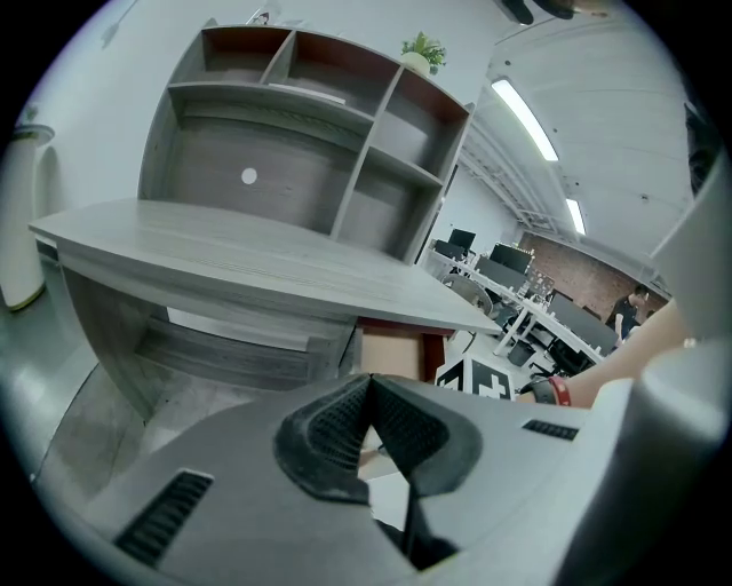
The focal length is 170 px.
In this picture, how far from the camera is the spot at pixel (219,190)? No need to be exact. 0.38 m.
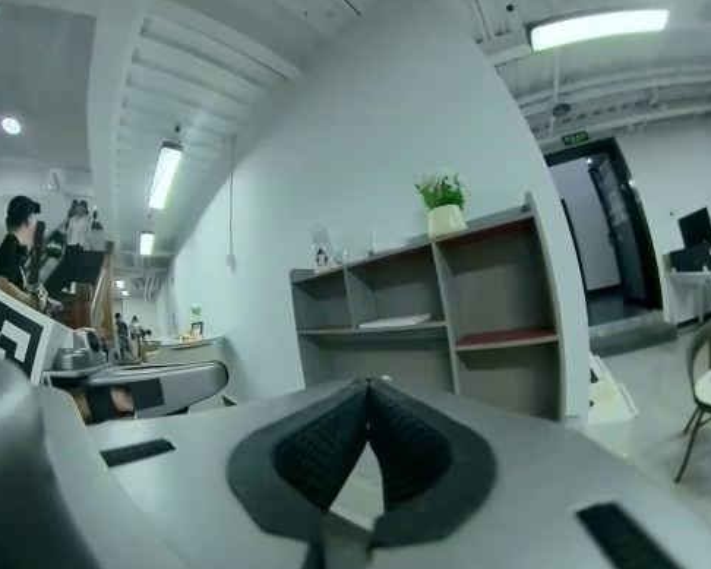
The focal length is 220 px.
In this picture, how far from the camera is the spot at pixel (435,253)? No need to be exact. 0.52 m.
